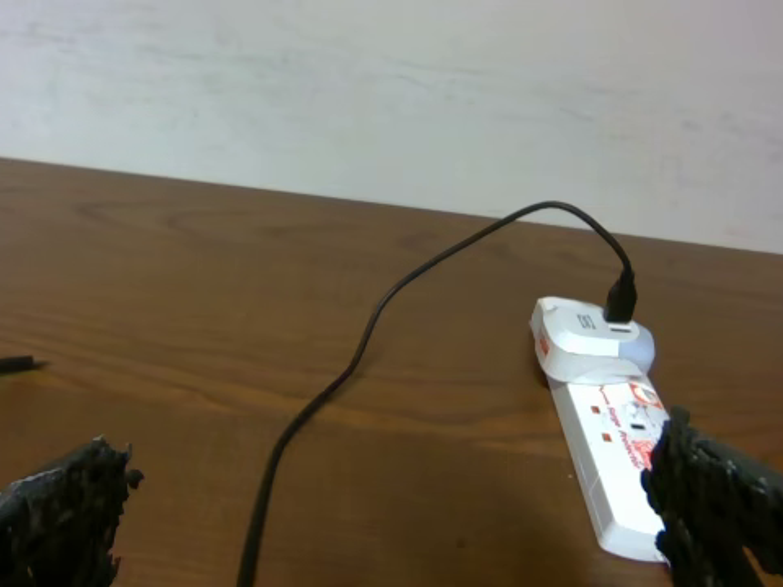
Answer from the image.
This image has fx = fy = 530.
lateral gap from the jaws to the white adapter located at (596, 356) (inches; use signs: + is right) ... +5.4
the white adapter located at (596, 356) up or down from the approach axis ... down
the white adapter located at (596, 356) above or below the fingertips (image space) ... above
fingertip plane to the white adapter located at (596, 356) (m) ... 0.208
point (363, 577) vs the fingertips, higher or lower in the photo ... lower
